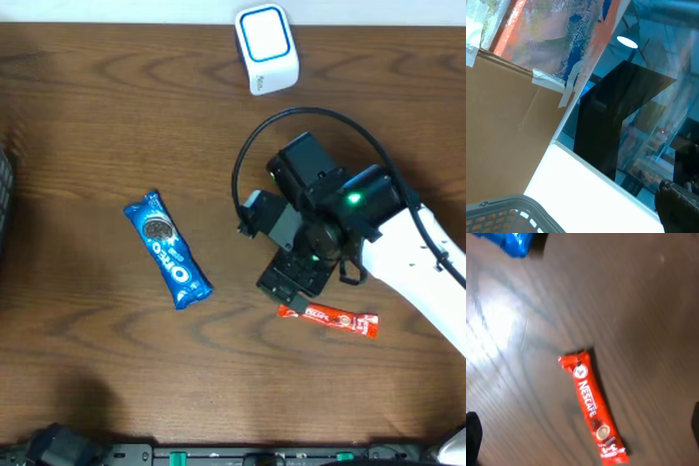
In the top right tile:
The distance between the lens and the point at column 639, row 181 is 77 cm.
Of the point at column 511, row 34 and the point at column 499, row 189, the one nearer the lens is the point at column 511, row 34.
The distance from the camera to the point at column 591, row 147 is 86 cm.
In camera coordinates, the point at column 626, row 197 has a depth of 78 cm.
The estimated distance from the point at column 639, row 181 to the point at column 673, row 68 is 41 cm.
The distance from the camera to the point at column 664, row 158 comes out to 74 cm.
